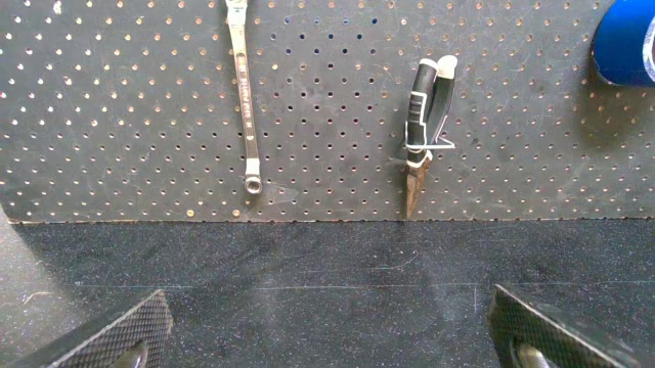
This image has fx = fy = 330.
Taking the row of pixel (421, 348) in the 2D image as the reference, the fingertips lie above it.
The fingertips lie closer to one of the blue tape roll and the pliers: the pliers.
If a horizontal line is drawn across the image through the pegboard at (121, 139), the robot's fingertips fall below it.
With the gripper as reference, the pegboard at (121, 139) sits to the left.
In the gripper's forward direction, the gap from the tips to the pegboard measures 0.24 metres.
